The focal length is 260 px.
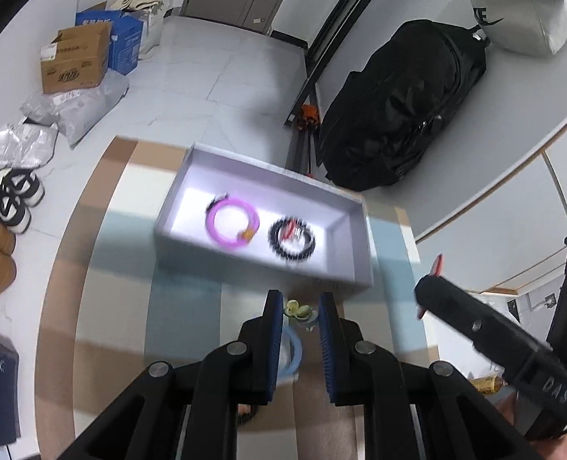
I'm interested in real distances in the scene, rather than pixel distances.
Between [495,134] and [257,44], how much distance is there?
1.906 meters

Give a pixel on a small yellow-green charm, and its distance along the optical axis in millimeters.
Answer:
[297, 310], 122 millimeters

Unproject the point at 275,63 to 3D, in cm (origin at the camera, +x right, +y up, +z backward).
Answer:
(-7.5, 115.2, -149.1)

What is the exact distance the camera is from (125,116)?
79.4 centimetres

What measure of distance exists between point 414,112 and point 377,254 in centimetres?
27.5

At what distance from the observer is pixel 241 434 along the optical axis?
0.156 meters

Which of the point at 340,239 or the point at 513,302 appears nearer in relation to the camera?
the point at 340,239

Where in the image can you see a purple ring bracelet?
(232, 222)

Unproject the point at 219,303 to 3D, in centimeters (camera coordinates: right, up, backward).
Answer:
(-5.7, -6.4, -21.3)

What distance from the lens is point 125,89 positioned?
80.8 cm

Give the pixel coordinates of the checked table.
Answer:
[104, 270]

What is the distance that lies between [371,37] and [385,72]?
24.84 inches

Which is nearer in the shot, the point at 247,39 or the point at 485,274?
the point at 485,274

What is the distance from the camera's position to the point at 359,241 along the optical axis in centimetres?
24.4

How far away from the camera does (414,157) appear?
0.458 meters

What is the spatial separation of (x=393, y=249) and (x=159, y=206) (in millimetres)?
299

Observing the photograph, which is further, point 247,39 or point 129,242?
point 247,39

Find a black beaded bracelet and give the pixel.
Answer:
(292,239)

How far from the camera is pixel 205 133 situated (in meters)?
0.907

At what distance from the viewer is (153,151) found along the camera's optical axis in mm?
264

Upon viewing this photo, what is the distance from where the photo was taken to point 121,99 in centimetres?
82.7
